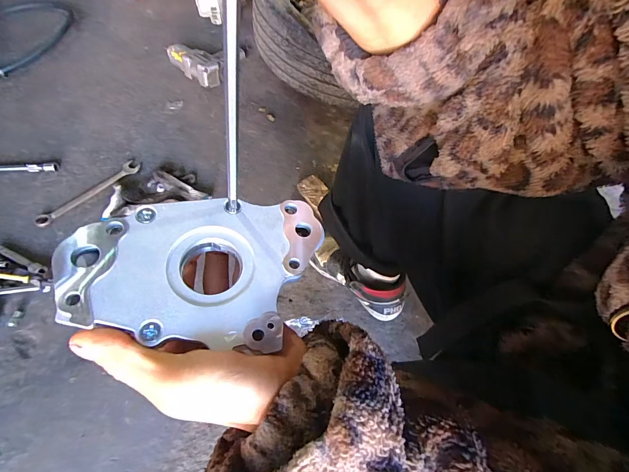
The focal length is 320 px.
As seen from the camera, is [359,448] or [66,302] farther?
[66,302]

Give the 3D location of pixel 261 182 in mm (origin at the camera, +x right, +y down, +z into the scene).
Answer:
(-145, -145, 866)

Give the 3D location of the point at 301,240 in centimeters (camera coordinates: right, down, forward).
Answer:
(-0.9, 0.3, 22.4)

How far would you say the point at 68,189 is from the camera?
76.6 cm

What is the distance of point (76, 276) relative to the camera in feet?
0.59

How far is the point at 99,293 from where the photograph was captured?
0.18 metres

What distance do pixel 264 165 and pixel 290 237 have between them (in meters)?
0.71

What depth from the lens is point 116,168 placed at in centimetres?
81.0

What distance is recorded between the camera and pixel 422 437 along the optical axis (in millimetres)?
171

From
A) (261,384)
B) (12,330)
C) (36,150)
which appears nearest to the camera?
(261,384)

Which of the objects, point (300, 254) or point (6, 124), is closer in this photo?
point (300, 254)

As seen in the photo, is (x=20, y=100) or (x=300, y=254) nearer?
(x=300, y=254)

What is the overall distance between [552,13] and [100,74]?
117.9 centimetres

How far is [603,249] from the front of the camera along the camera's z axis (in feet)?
0.98

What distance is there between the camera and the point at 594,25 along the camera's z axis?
7.11 inches

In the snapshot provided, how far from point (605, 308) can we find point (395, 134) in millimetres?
212

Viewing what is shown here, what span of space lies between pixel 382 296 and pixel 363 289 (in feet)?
0.14

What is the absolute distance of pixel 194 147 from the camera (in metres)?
0.87

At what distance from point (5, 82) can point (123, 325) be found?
119.2 cm

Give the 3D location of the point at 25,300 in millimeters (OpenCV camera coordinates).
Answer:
(-572, 128, 631)

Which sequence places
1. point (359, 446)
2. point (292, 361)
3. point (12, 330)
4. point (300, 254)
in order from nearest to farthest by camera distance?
1. point (359, 446)
2. point (292, 361)
3. point (300, 254)
4. point (12, 330)

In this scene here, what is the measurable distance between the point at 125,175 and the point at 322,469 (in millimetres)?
846

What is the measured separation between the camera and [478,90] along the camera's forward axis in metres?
0.22
